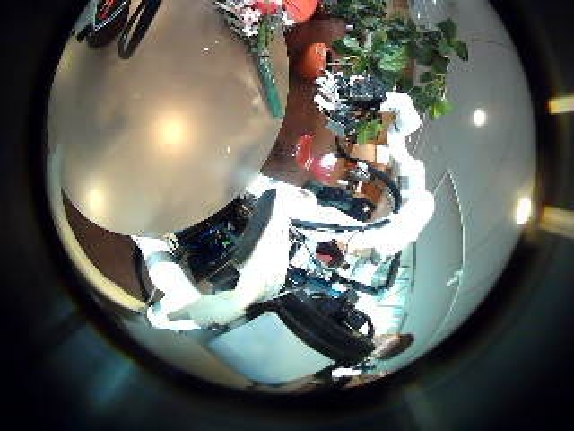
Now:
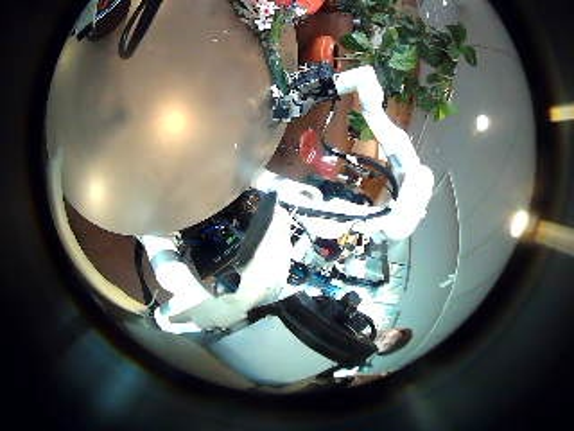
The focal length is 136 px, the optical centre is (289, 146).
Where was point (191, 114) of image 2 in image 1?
[186, 118]
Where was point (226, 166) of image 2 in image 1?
[221, 169]
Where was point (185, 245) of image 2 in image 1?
[181, 249]
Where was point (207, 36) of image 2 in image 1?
[200, 44]
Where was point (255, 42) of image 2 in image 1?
[245, 49]
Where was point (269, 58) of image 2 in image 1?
[259, 64]
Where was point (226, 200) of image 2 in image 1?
[224, 200]
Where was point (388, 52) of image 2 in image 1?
[378, 55]
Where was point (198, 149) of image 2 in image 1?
[193, 152]
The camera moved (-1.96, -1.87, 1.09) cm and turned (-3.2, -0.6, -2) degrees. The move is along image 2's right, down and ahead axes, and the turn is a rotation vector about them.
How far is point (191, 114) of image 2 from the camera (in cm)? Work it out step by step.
Same point in image 1: (186, 118)
Lens distortion: too large to triangulate
Depth by eye ≈ 26.5 cm
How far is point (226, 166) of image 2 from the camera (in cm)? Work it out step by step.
Same point in image 1: (221, 169)
Lens distortion: small
With the camera's turn undone = (221, 169) rotated by (3.2, 0.6, 2) degrees = (223, 159)
Disparity in y = 159 − 166 = -7 px, too small to triangulate
Depth by eye ≈ 38.5 cm
